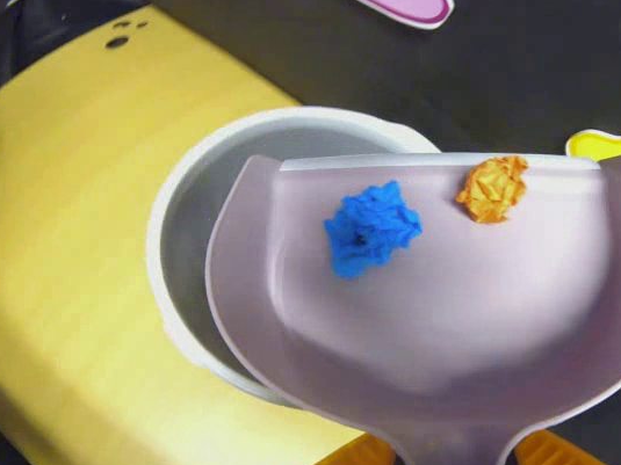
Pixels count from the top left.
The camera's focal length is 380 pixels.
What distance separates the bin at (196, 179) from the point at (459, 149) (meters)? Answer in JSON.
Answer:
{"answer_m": 0.274}
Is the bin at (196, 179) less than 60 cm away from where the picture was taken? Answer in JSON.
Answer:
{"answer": true}
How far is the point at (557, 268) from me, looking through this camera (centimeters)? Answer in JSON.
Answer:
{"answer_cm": 14.2}
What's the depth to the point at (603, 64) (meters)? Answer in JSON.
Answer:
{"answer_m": 0.181}
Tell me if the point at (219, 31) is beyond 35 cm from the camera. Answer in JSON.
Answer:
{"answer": true}
